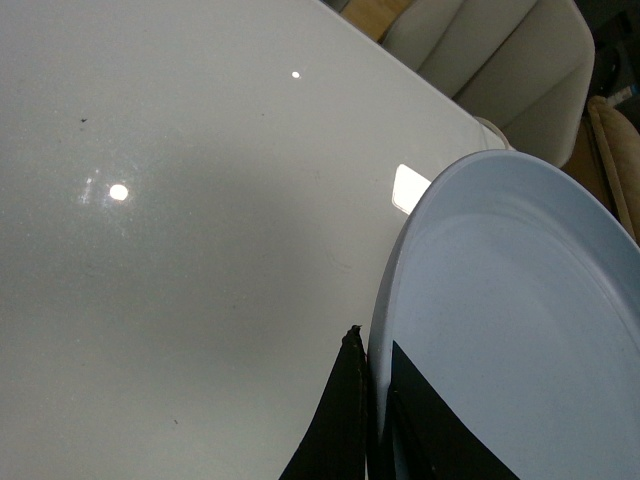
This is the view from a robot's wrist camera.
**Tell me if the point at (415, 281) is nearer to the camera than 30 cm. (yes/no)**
Yes

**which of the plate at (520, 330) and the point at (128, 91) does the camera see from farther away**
point at (128, 91)

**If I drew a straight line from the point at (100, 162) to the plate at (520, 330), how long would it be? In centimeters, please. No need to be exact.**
32

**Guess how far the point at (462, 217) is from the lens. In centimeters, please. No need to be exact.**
16

